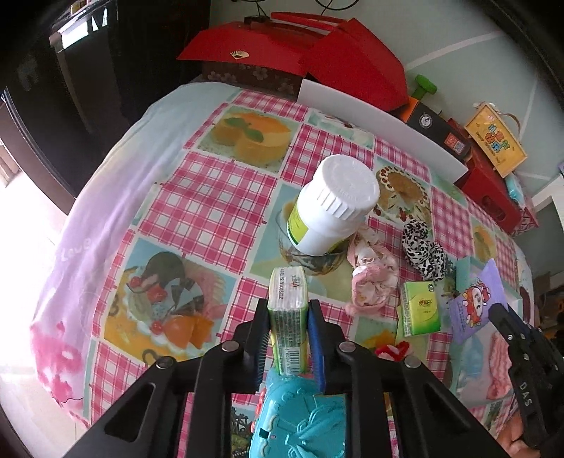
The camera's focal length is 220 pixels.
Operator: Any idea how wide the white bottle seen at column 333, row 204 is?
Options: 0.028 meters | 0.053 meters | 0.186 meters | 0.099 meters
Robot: 0.053 meters
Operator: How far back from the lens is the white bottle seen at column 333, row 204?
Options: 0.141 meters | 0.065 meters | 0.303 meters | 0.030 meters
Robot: 0.141 meters
